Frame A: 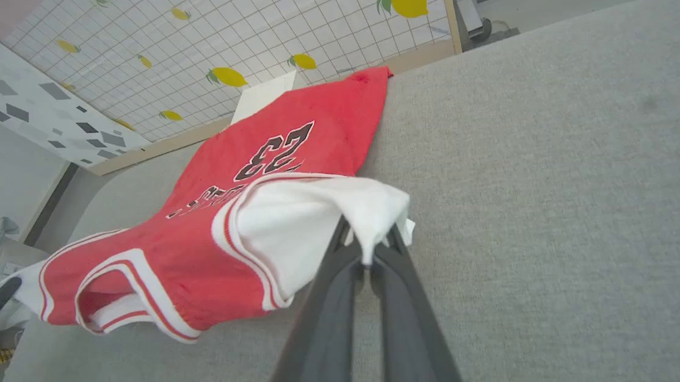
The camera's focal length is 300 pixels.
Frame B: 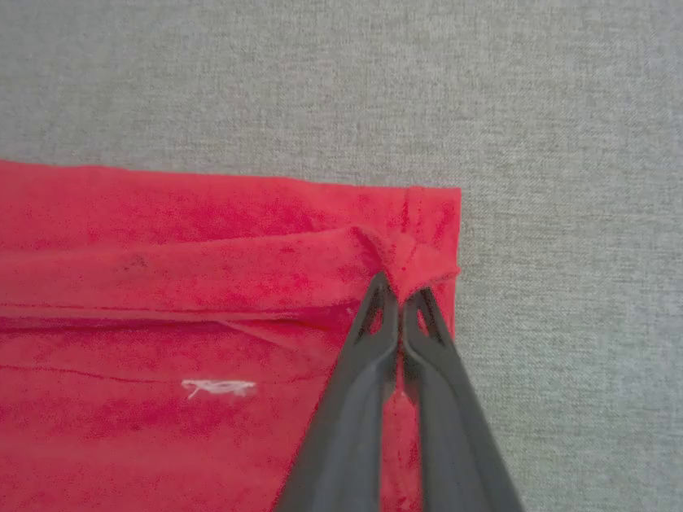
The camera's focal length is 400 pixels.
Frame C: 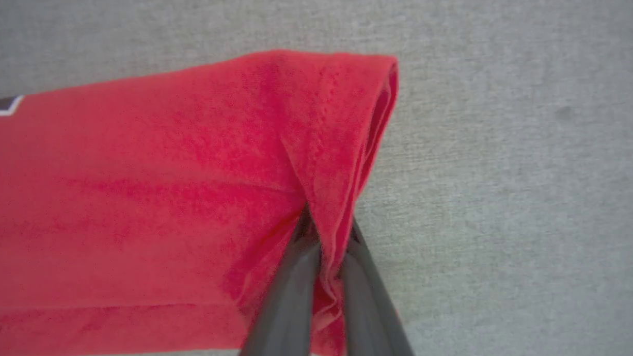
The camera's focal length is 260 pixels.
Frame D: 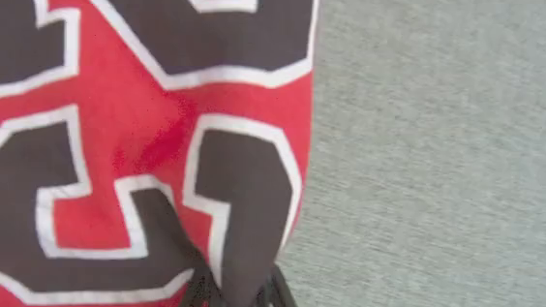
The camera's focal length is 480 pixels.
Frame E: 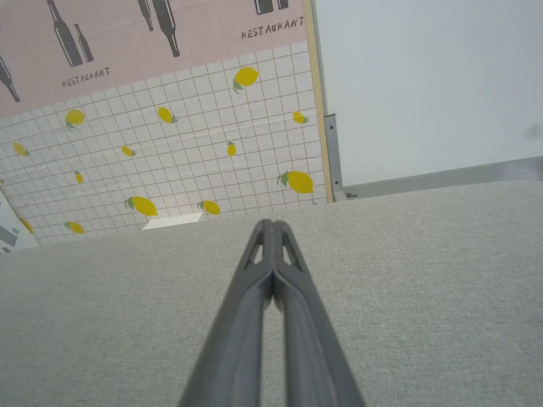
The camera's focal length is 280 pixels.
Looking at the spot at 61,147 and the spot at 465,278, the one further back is the spot at 61,147.
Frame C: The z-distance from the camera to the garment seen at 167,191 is 3.8 inches.
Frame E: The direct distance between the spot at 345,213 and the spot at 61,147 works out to 40.8 inches.
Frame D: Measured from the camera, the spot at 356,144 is 6.5 inches away.
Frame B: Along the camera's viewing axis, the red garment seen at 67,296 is 5.5 inches out.
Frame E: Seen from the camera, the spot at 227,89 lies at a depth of 33.1 inches.
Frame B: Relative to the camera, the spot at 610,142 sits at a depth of 5.1 inches.
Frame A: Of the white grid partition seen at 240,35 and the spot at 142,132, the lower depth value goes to the white grid partition seen at 240,35.
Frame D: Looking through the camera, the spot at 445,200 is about 6.8 inches away.
